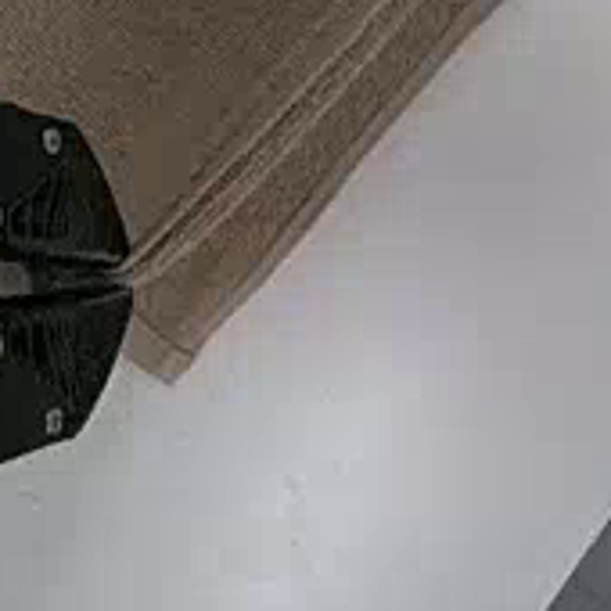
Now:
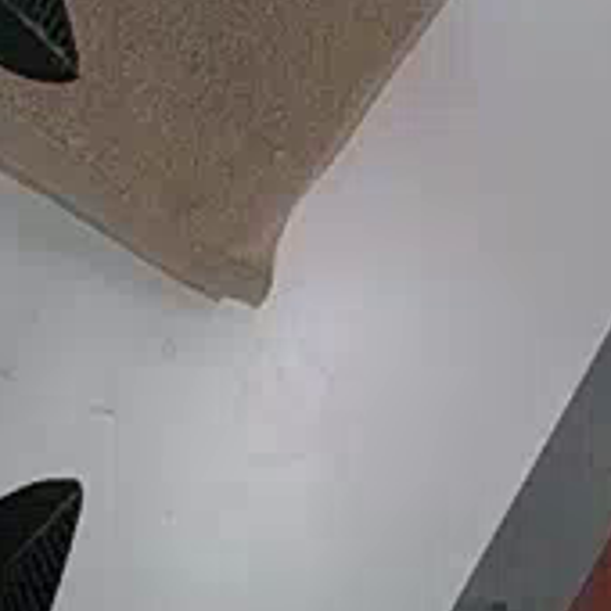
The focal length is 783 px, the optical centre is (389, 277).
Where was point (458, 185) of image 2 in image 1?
[463, 290]
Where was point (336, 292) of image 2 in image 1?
[307, 398]
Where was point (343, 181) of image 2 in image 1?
[324, 273]
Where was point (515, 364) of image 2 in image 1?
[522, 503]
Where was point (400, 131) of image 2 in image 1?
[398, 223]
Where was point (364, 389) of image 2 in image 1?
[334, 514]
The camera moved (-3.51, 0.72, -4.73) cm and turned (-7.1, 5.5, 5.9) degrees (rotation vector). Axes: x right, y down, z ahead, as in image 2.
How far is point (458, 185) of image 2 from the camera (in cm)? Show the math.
Same point in image 1: (463, 290)
Lens distortion: small
With the camera's turn undone = (463, 290) rotated by (7.1, -5.5, -5.9) degrees = (384, 189)
Disparity in x = 384 - 458 = -74 px
Pixels from centre = 384 - 389 = -5 px
Depth = (focal length · move right - pixels from centre · move ahead) / disparity = (783 · (-3.51) - (-5) · (-4.73)) / (-74) = (-2748.33 - 23.65) / (-74) = -2771.98 / (-74) = 37.5 cm
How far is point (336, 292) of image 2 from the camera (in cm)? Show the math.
Same point in image 1: (307, 398)
Lens distortion: small
With the camera's turn undone = (307, 398) rotated by (7.1, -5.5, -5.9) degrees = (240, 313)
Disparity in x = 240 - 336 = -96 px
Pixels from centre = 240 - 389 = -149 px
Depth = (focal length · move right - pixels from centre · move ahead) / disparity = (783 · (-3.51) - (-149) · (-4.73)) / (-96) = (-2748.33 - 704.77) / (-96) = -3453.1 / (-96) = 36.0 cm
